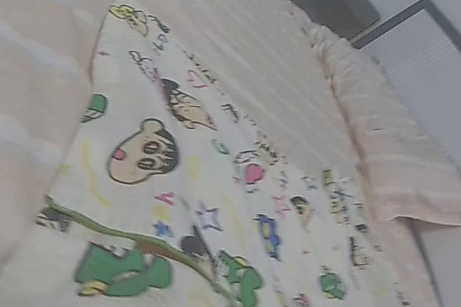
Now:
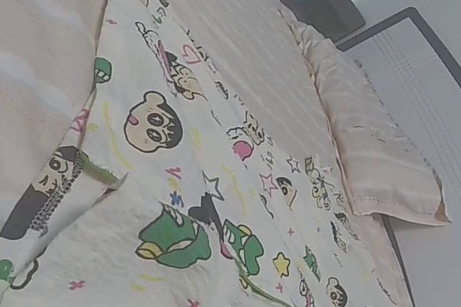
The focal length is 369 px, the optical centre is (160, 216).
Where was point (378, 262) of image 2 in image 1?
[403, 269]
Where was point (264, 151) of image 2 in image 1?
[277, 171]
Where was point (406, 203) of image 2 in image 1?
[430, 205]
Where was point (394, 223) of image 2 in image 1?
[419, 226]
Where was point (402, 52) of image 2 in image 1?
[420, 45]
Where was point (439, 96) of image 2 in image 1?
[460, 89]
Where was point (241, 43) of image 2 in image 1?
[250, 56]
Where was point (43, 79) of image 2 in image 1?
[36, 137]
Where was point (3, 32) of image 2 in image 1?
out of view
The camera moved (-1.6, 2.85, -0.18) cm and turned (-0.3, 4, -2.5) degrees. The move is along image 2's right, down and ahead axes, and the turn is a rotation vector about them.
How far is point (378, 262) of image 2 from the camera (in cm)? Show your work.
Match in image 1: (403, 269)
Lens distortion: too large to triangulate
Depth ≈ 81.3 cm
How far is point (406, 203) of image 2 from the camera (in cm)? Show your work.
Match in image 1: (430, 205)
Lens distortion: too large to triangulate
Depth ≈ 84.6 cm
